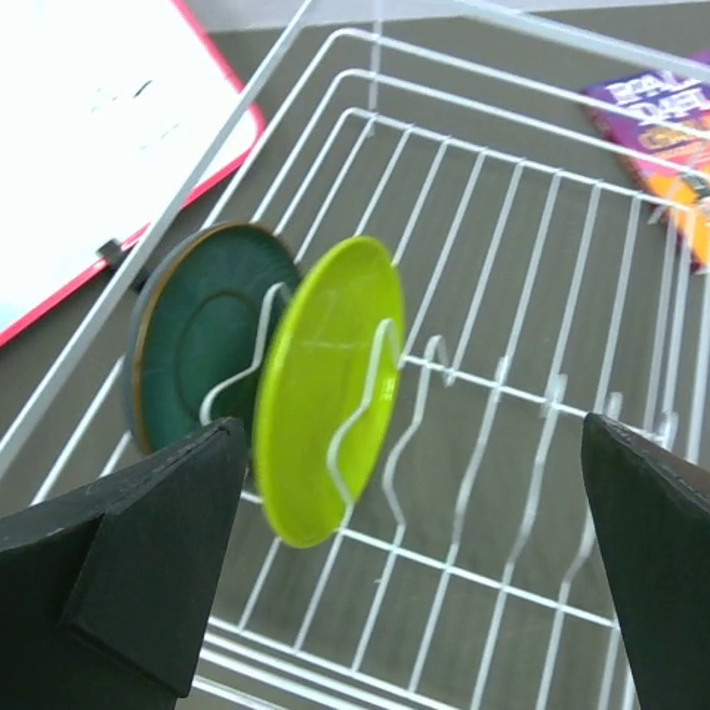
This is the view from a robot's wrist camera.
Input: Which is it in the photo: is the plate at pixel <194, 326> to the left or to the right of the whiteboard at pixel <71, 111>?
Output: right
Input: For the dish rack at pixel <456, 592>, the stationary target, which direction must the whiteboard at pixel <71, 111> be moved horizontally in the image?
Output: right
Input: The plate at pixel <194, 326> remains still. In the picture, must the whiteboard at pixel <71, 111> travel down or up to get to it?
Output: down
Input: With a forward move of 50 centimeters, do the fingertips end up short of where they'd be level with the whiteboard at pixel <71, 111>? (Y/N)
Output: N
